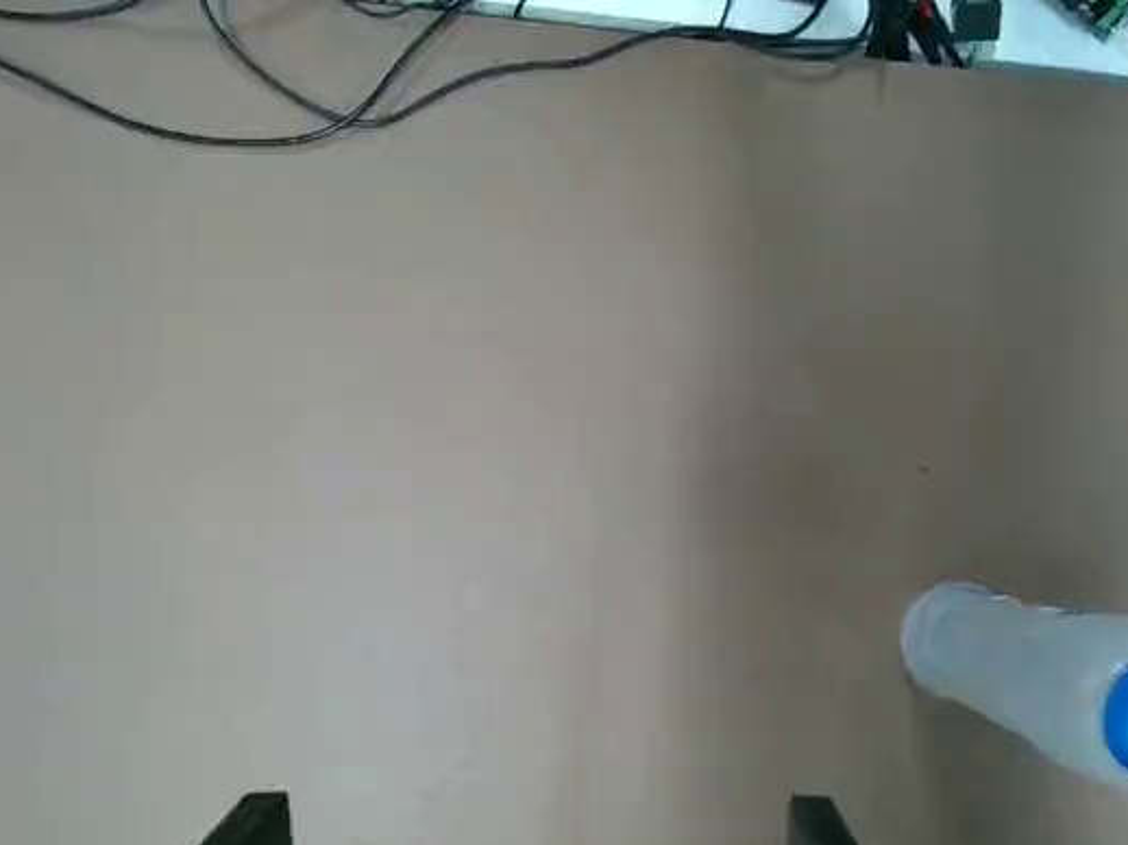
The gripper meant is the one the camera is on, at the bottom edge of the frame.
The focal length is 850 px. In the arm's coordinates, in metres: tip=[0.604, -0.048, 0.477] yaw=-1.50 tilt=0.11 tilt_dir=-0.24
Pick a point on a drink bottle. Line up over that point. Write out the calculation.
Drink bottle: at (1076, 700)
Going straight down, the gripper lands at: (568, 589)
Error right in the picture ≈ 0.262 m
Error up in the picture ≈ -0.041 m
Picture right, in the arm's axes = (cos(yaw), sin(yaw)) = (cos(-1.50), sin(-1.50)) = (0.071, -0.997)
Picture up, in the arm's axes = (-sin(yaw), cos(yaw)) = (0.997, 0.071)
Move = error right * picture right + error up * picture up = 0.262 * (0.071, -0.997) + (-0.041) * (0.997, 0.071) = (-0.022, -0.264) m
New position = tip + move = (0.604, -0.048) + (-0.022, -0.264) = (0.582, -0.312) m
Length of the move = sqrt((-0.022)^2 + (-0.264)^2) = 0.265 m
Already lined up (within 0.02 m)? 0.265 >= 0.02, so no
